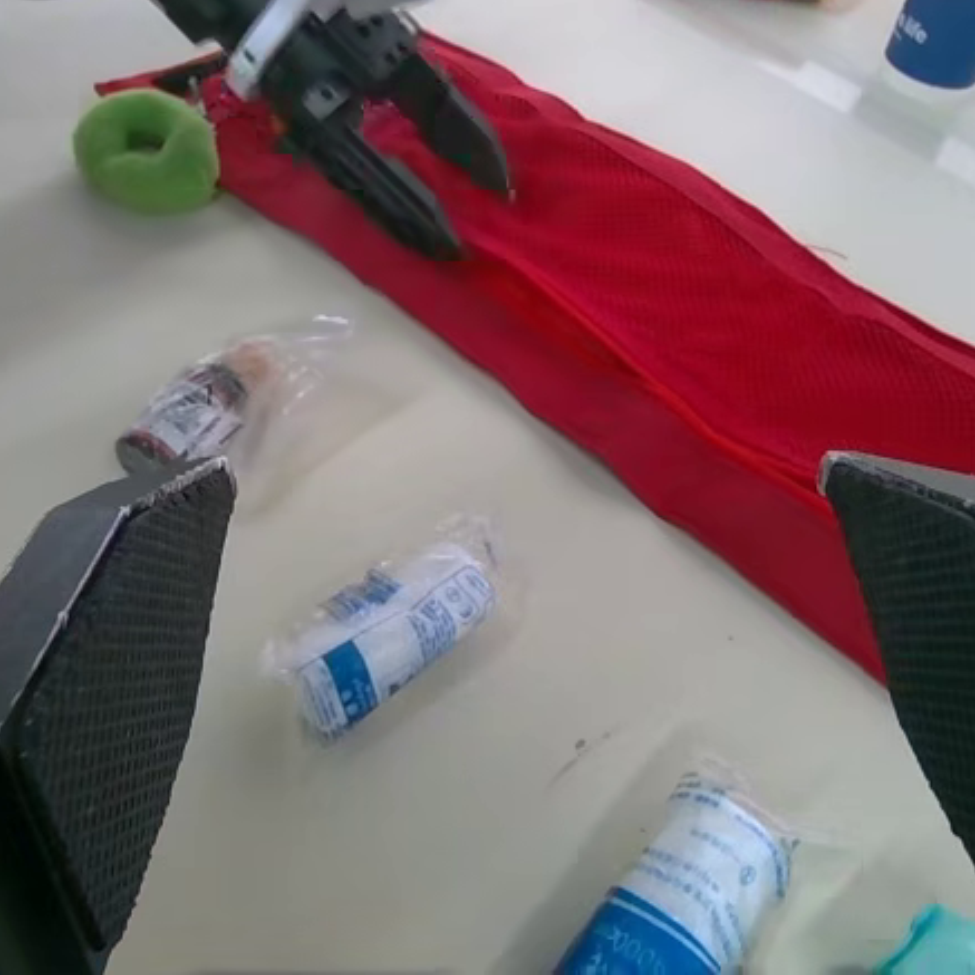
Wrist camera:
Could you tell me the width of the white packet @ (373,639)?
3.5 cm.
